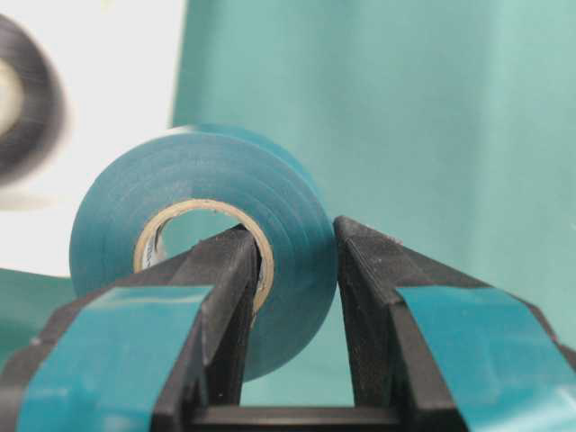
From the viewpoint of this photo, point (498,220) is 264mm away.
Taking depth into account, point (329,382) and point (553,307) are 110mm apart.
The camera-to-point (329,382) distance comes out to 250mm.
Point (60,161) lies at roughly 243mm from the camera.
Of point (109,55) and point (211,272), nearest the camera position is point (211,272).
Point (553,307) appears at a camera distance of 264mm.
